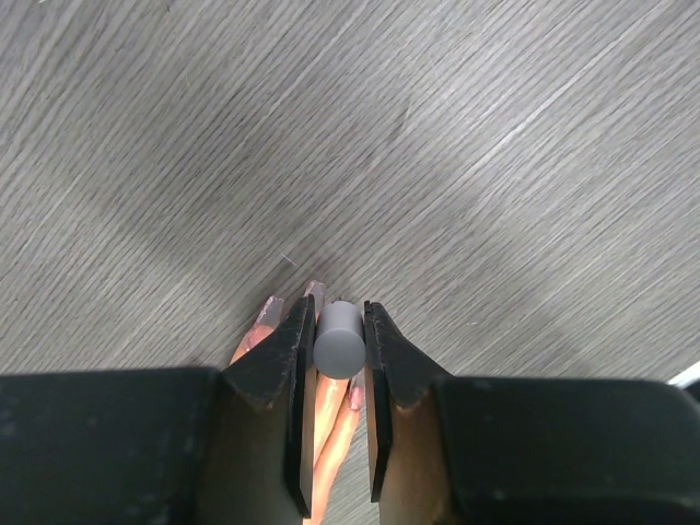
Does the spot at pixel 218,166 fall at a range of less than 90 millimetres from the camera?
no
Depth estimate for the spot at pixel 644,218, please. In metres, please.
Its depth is about 0.175 metres.
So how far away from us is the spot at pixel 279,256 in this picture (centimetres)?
Estimated at 17.3 centimetres.
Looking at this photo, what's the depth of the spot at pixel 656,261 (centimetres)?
Maybe 18.3 centimetres.
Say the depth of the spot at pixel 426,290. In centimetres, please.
That's 18.3 centimetres.
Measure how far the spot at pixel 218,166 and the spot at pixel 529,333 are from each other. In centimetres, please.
Roughly 15.1 centimetres.
